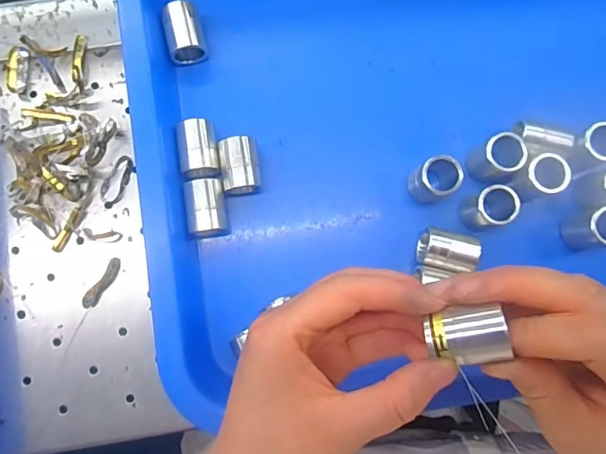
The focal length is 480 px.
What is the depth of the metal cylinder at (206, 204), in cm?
28.1
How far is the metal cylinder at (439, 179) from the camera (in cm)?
28.2
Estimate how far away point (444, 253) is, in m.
0.269
